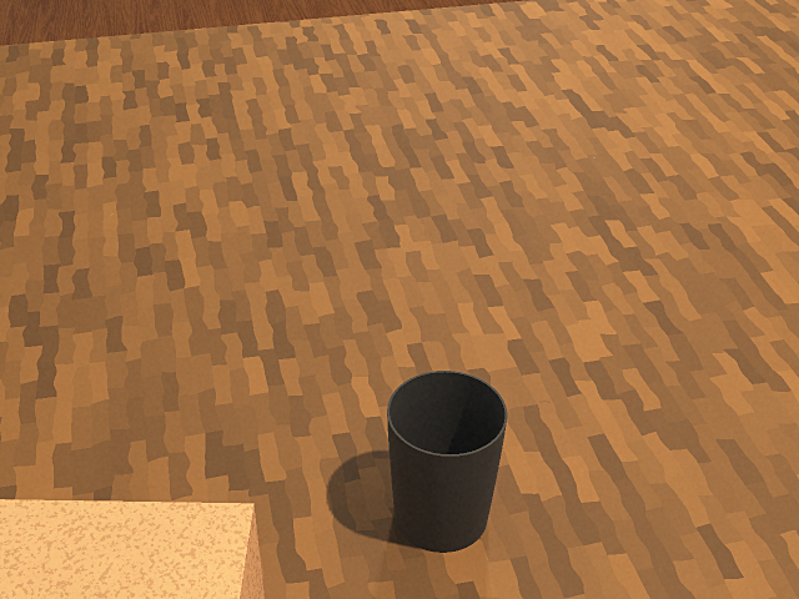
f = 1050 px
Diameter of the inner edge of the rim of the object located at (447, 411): 5.8 cm
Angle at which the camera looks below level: 39 deg
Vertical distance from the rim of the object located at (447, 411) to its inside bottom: 7.6 cm
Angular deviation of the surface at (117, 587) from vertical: 90 deg
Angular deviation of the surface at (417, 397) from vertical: 3 deg
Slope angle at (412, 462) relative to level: 88 deg
